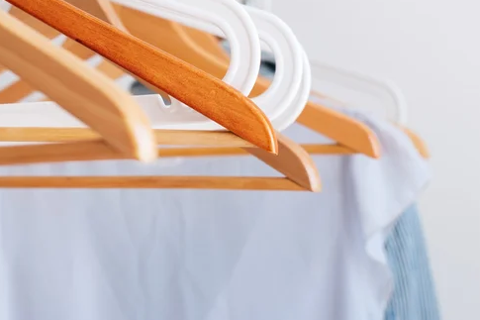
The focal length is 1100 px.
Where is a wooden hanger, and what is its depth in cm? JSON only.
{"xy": [217, 67], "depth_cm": 78.3}
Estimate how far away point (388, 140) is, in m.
0.807
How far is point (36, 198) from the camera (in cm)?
92.4
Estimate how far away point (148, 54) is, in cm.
56.4
